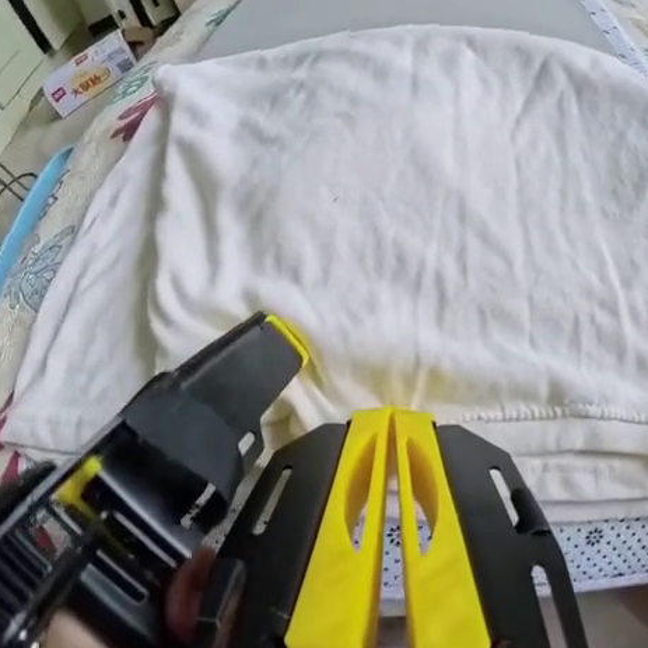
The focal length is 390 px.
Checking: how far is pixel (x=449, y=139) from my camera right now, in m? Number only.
0.253
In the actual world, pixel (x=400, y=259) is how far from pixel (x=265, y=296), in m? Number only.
0.081
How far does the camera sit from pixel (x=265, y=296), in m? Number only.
0.234
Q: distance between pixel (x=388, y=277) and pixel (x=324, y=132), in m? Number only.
0.121
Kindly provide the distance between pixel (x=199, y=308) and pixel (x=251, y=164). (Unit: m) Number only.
0.107
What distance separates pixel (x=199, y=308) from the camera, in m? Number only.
0.242
